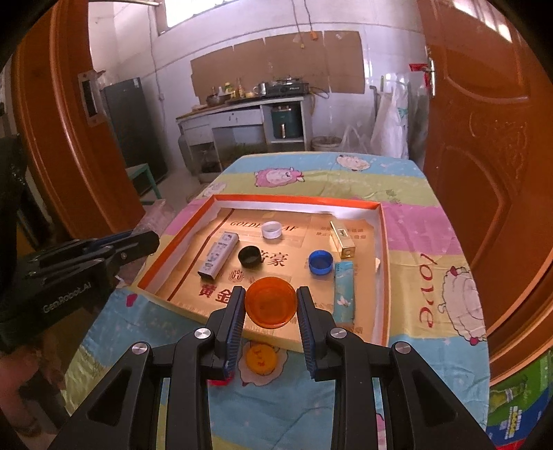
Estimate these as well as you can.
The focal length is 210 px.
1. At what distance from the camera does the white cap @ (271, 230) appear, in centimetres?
Approx. 31 cm
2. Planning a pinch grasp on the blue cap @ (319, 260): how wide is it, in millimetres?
Approx. 30 mm
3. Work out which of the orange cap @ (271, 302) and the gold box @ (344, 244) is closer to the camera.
The orange cap
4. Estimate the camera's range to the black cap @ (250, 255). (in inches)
Approx. 11 in
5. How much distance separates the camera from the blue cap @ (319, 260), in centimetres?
Approx. 26 cm
